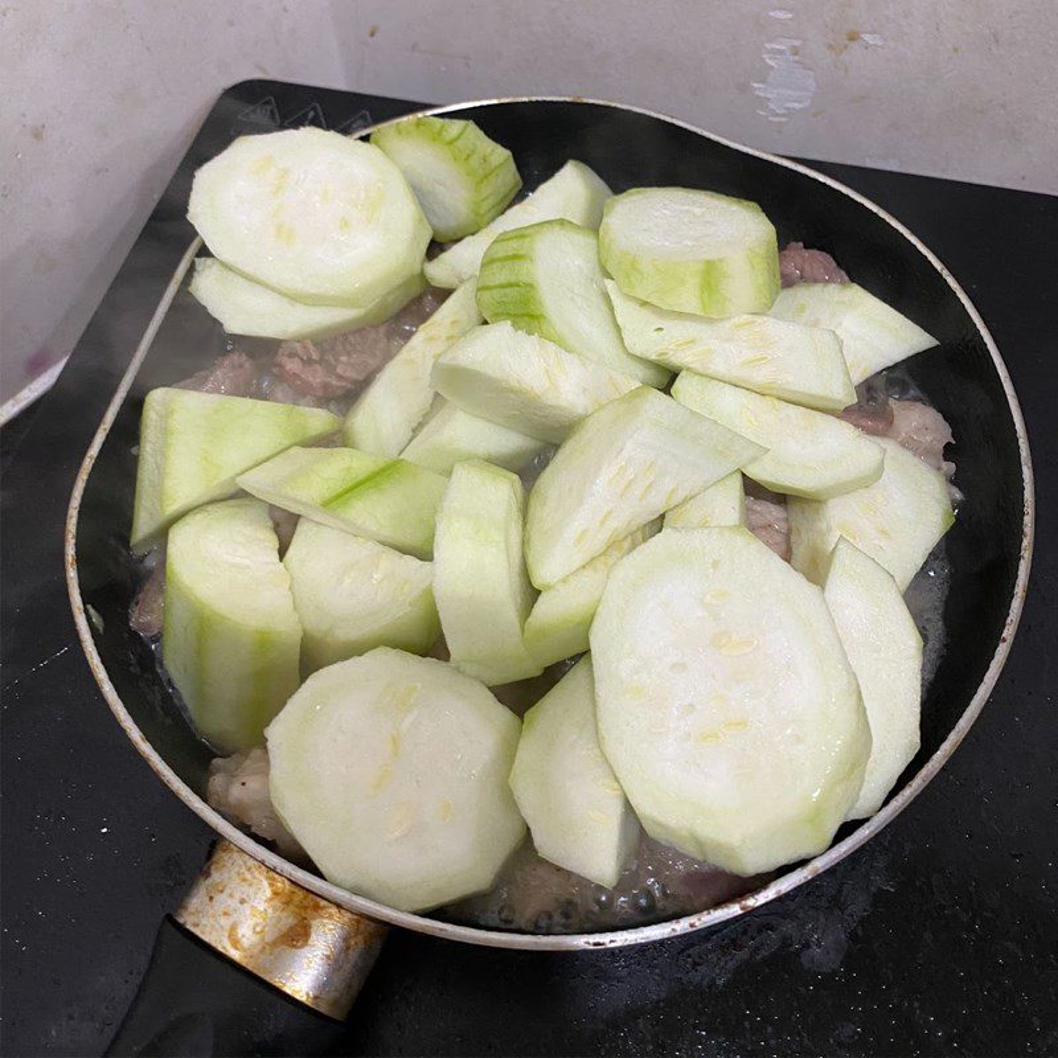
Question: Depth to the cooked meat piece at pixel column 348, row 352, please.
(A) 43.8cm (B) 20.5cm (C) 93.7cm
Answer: (A)

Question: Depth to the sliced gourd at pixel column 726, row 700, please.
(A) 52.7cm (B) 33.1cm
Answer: (B)

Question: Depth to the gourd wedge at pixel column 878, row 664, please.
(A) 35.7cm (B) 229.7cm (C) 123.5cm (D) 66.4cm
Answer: (A)

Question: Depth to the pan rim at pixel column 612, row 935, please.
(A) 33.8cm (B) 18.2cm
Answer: (A)

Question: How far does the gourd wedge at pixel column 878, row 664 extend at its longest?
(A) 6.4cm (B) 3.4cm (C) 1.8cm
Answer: (A)

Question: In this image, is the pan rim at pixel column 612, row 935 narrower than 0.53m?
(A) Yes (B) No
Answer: (A)

